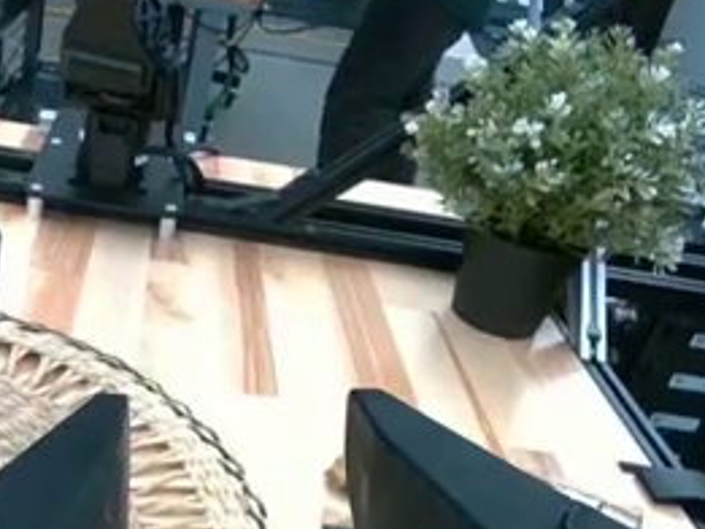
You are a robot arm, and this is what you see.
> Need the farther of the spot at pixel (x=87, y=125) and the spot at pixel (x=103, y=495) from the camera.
The spot at pixel (x=87, y=125), by depth.
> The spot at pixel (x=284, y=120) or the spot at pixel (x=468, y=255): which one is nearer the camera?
The spot at pixel (x=468, y=255) is nearer.
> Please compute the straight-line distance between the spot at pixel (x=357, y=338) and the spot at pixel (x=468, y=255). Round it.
roughly 0.10m
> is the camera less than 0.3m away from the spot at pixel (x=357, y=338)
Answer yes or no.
No
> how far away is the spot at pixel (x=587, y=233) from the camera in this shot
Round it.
The spot at pixel (x=587, y=233) sits about 0.60m away.
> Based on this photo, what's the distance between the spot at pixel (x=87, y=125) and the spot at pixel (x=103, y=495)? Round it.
That's roughly 0.62m.
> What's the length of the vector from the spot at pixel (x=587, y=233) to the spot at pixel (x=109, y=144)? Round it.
The distance is about 0.35m.
